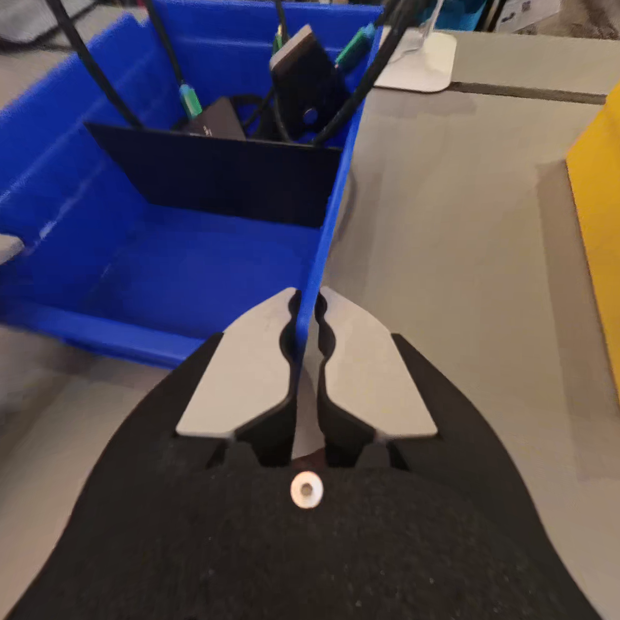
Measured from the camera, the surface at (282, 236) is 0.236 m away.
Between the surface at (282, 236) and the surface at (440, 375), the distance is 0.191 m.
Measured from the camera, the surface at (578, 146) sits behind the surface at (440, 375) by 0.177 m.
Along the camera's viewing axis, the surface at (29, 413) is 0.180 m out.
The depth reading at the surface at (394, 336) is 0.094 m.
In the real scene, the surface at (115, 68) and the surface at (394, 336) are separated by 0.307 m, point to point.
